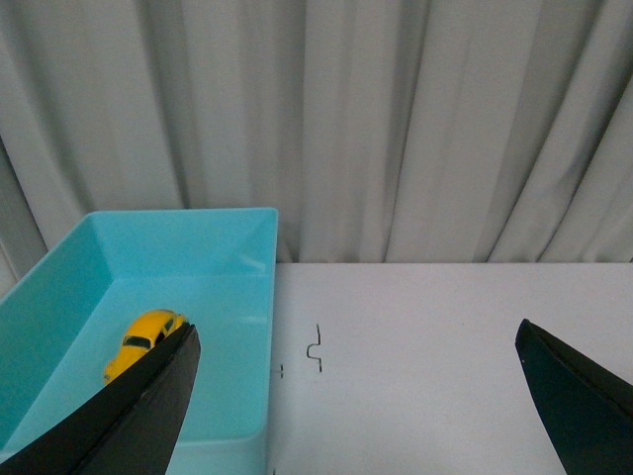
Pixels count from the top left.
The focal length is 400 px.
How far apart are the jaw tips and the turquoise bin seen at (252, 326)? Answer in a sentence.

The turquoise bin seen at (252, 326) is located 378 mm from the end effector's fingertips.

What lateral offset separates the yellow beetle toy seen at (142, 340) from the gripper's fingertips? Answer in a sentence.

Lining my fingers up with the yellow beetle toy seen at (142, 340) takes a sideways move of 179 mm left.

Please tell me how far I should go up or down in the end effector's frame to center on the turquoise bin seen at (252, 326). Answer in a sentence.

The gripper's vertical error to the turquoise bin seen at (252, 326), expressed in its own frame, is 246 mm down.

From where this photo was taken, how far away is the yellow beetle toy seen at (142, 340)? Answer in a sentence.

Judging by eye, the yellow beetle toy seen at (142, 340) is 386 mm from the camera.

